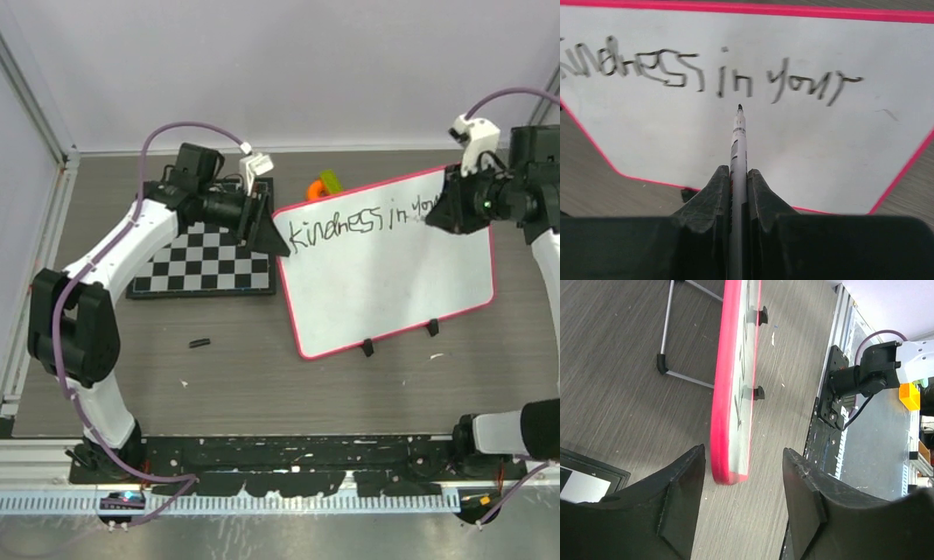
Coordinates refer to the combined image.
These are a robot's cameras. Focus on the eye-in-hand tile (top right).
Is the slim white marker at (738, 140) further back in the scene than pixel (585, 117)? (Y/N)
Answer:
N
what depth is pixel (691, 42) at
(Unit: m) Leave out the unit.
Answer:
0.210
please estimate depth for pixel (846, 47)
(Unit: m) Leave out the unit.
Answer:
0.186
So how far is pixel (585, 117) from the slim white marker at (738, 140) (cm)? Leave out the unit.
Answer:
27.3
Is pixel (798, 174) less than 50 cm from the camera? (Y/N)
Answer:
Y
